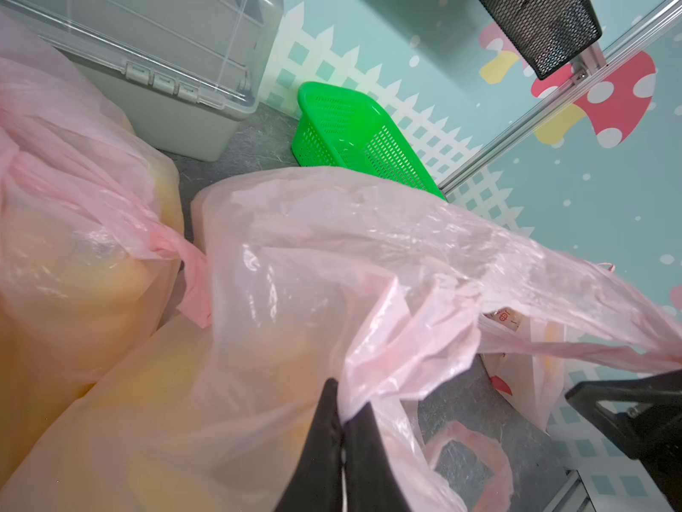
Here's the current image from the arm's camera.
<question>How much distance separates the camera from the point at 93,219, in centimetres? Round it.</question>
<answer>That's 11 centimetres.</answer>
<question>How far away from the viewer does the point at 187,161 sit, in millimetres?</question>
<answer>Somewhere near 368 millimetres.</answer>
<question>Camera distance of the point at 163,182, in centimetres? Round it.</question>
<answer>Maybe 16 centimetres.</answer>
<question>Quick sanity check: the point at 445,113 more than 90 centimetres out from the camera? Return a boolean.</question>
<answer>False</answer>
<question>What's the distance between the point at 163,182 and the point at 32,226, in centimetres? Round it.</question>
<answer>Somewhere around 7 centimetres.</answer>
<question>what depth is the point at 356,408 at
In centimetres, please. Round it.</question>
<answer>Close to 8 centimetres.</answer>
